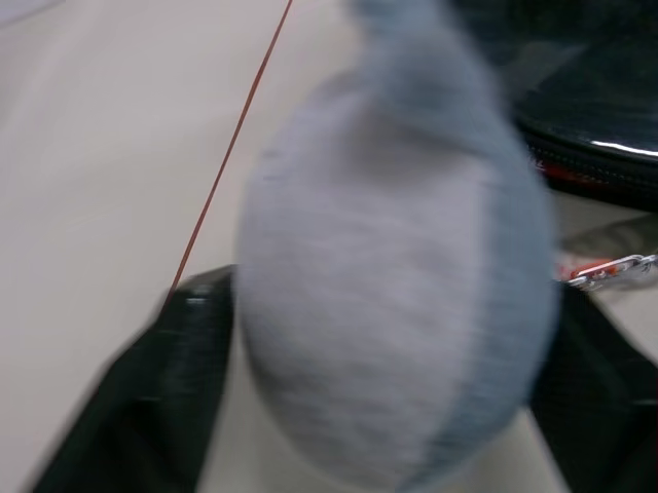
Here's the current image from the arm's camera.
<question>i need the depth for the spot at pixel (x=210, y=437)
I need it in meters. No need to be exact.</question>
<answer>It's about 0.07 m away.</answer>
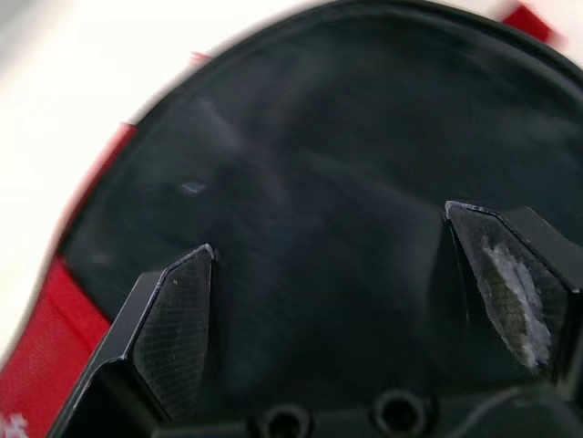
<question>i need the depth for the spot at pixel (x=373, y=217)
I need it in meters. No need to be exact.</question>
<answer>It's about 0.10 m away.</answer>
